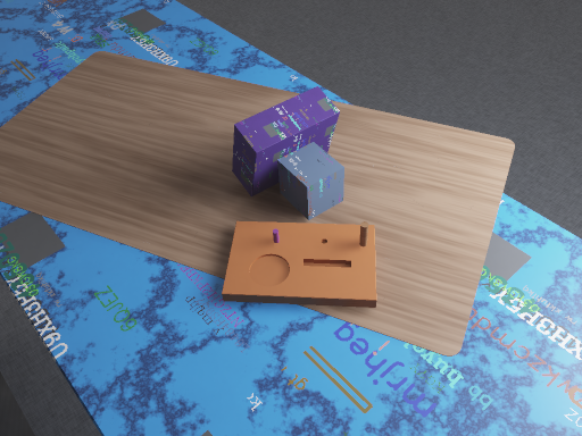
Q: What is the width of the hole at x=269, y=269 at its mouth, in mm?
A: 44 millimetres
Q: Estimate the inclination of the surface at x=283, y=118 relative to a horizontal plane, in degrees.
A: 17°
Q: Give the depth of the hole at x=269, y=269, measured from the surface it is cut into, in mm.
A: 3 millimetres
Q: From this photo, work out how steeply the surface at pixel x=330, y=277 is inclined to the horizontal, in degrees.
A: 0°
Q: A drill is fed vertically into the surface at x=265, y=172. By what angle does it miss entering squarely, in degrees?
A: 73°
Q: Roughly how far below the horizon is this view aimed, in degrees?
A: 47°
